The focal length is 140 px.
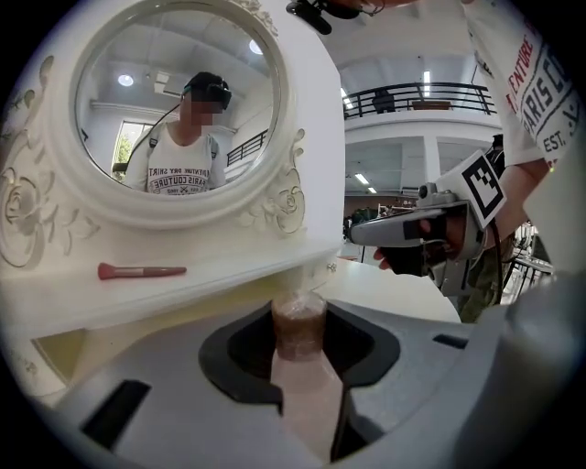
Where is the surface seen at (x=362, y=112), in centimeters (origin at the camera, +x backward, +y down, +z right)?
(-228.7, -267.2, 148.7)

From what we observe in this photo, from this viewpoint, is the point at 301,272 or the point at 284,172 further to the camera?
the point at 284,172

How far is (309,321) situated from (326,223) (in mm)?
569

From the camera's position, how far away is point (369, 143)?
2.334 metres

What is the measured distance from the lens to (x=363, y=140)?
2.259 m

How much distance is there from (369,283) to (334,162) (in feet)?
1.911

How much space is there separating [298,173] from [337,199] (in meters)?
0.400

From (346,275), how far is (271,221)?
26.1 centimetres

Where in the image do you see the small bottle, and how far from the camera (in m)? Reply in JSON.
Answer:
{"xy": [300, 323], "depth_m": 0.070}

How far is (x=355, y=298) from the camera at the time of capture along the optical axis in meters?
0.256

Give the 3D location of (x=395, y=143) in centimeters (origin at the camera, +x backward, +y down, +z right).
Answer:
(-212.2, -180.5, 201.2)

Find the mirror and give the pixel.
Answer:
(175, 110)

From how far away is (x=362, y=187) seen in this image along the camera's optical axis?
4311 mm

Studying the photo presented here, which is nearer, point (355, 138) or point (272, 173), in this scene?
point (272, 173)

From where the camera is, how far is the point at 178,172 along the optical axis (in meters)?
0.185

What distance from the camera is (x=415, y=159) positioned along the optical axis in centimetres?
265.4

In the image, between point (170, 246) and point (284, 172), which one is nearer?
point (170, 246)

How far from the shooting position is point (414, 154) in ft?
7.913

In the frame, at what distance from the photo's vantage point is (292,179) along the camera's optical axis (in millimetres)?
365
